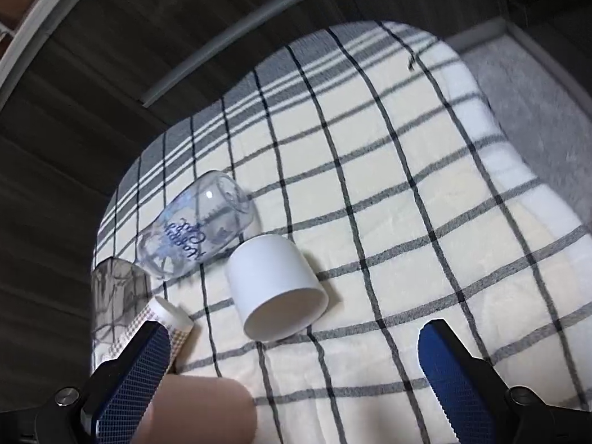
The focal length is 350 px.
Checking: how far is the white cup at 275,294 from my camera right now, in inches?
8.9 inches.
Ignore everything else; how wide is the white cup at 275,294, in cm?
6.4 centimeters.
